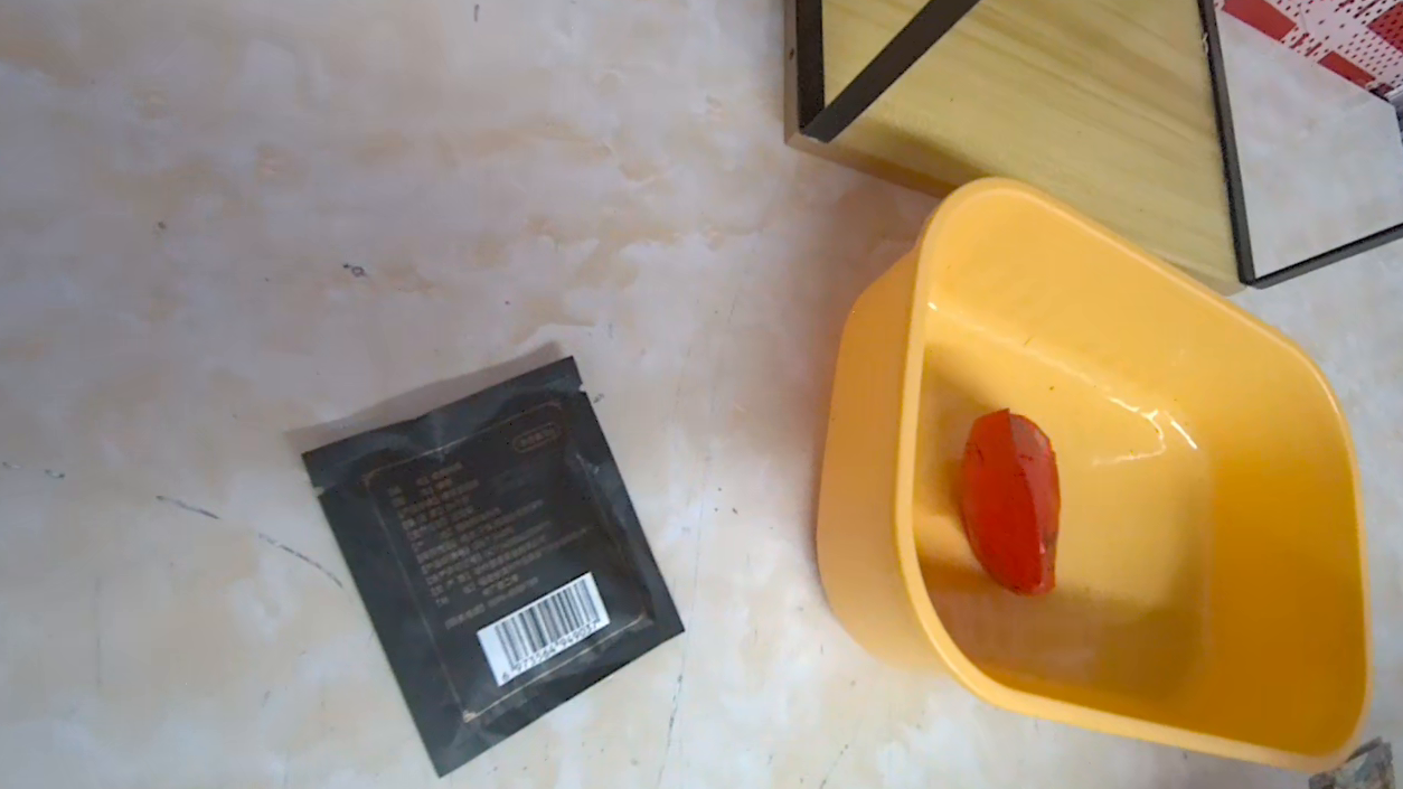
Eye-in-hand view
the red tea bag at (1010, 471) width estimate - 3.3 centimetres
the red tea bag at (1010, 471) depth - 25.1 centimetres
